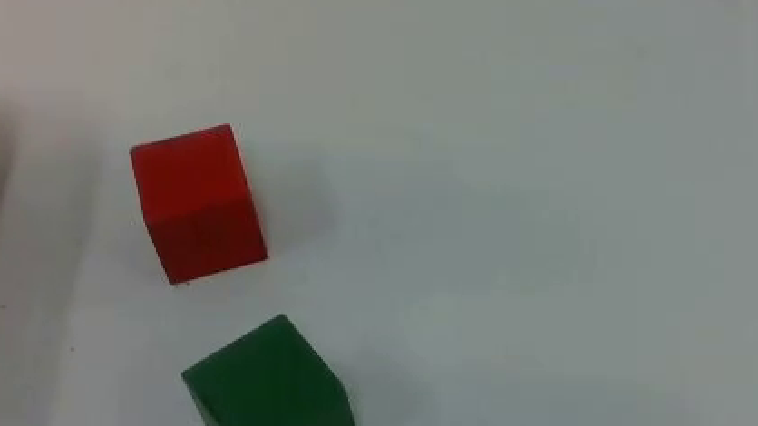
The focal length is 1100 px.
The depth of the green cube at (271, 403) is 0.436 m.
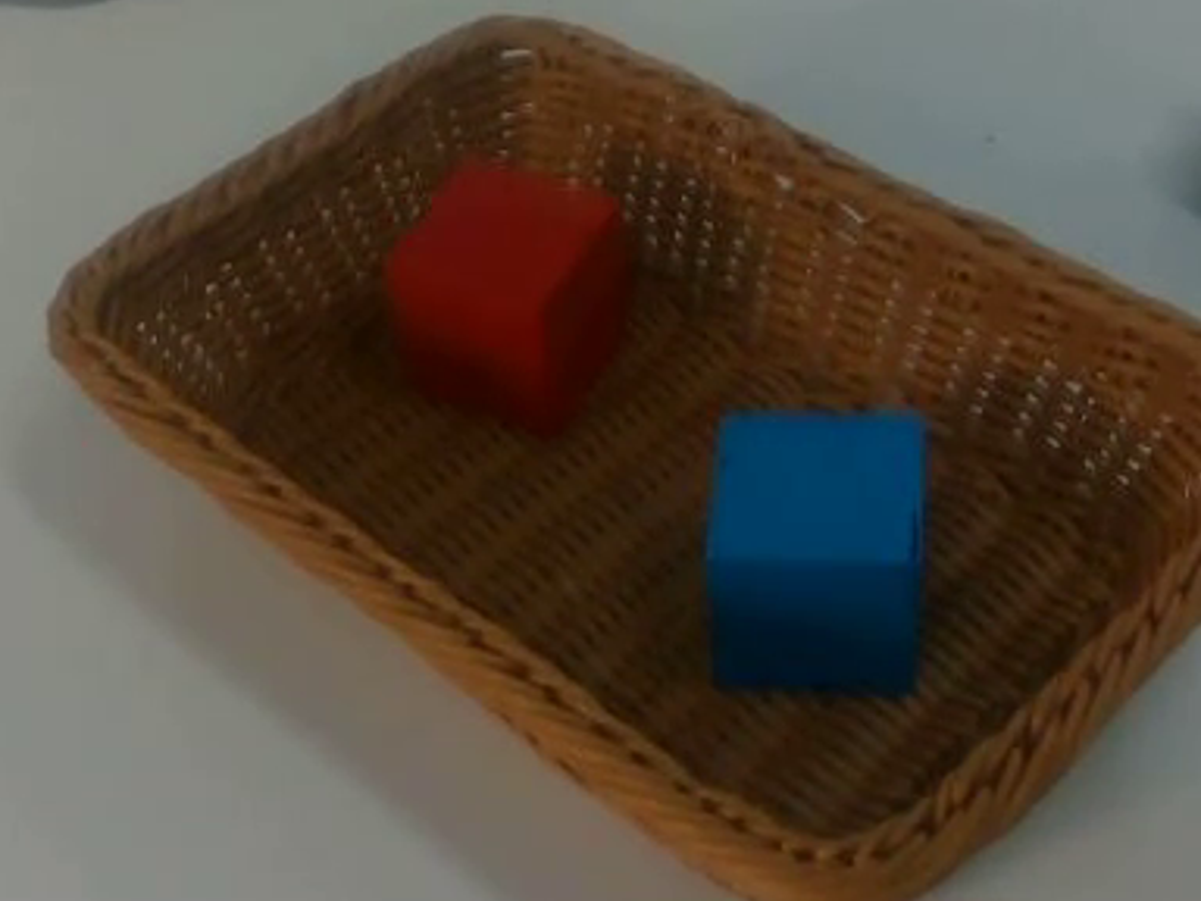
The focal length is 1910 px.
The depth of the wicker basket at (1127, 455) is 0.499 m.
